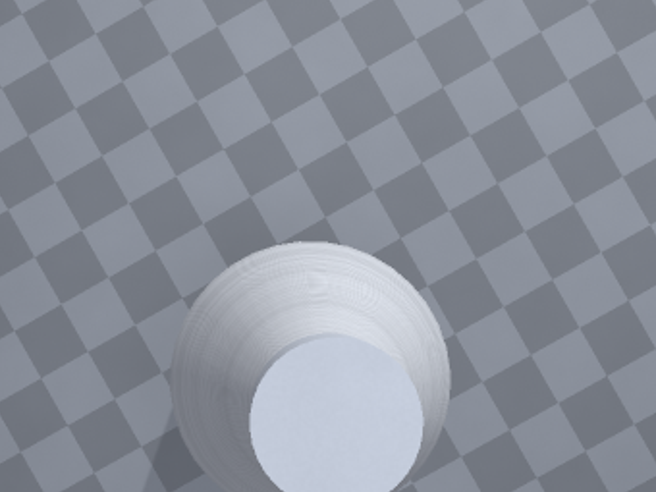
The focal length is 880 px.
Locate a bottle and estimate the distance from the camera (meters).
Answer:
(319, 388), 0.152 meters

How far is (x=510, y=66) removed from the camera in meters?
0.379

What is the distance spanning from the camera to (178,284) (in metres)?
0.362

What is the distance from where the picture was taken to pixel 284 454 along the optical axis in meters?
0.151

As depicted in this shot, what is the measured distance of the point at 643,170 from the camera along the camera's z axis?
0.382m

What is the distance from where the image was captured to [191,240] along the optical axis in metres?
0.364

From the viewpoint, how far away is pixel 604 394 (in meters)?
0.377

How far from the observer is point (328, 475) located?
15.2 centimetres

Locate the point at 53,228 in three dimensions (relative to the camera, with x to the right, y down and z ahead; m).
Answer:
(-0.115, -0.007, 0.359)

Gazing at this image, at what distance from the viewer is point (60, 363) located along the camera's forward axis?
356 millimetres
